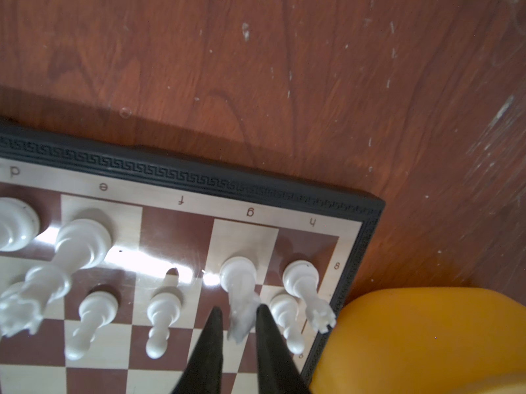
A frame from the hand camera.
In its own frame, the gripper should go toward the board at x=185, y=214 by 22 millimetres to the left and 36 millimetres up.
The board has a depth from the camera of 97 millimetres.
